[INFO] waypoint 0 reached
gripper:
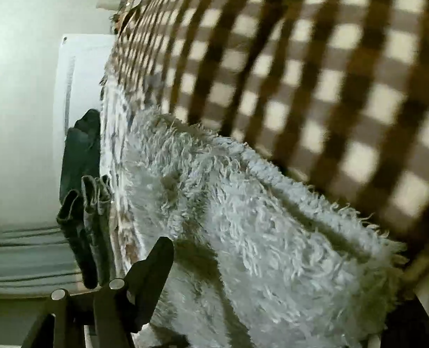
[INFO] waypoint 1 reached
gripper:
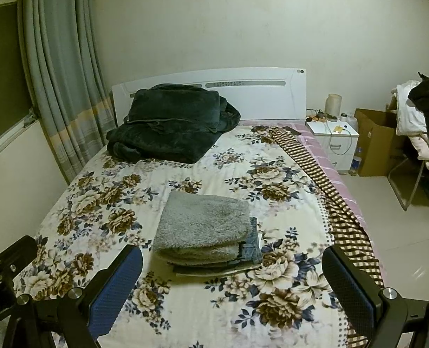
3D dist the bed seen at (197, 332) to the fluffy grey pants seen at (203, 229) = 368 millimeters
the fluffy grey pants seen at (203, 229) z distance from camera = 653 millimeters
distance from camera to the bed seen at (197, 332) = 585 millimeters
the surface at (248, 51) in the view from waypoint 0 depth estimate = 101 millimeters
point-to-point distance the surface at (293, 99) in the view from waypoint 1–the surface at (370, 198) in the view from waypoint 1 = 1181 millimeters
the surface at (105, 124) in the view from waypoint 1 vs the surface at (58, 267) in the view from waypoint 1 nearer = the surface at (58, 267) in the view from waypoint 1
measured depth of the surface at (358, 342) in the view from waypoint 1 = 430 millimeters
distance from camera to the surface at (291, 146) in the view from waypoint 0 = 86 millimeters
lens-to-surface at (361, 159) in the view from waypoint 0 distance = 63 millimeters
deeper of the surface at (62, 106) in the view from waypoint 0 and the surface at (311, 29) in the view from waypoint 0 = the surface at (62, 106) in the view from waypoint 0
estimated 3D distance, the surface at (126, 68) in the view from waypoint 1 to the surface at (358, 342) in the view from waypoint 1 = 2539 millimeters
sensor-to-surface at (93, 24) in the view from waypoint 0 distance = 1284 millimeters
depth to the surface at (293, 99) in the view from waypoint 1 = 1813 millimeters
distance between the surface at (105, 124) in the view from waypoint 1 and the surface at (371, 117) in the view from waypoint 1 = 2771 millimeters
